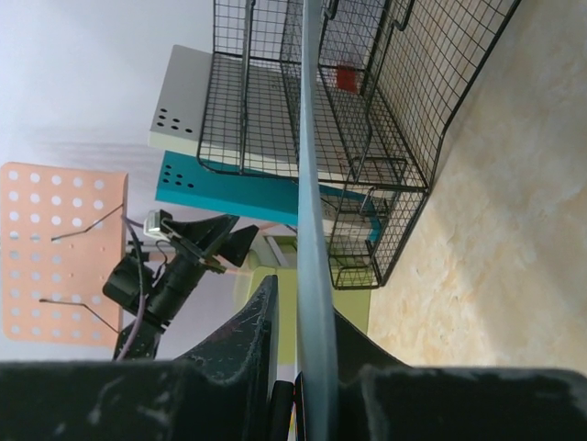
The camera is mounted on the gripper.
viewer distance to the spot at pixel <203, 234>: 24.3 inches
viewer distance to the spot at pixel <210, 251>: 23.8 inches
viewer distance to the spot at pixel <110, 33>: 26.2 inches
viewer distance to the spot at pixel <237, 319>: 3.8 inches
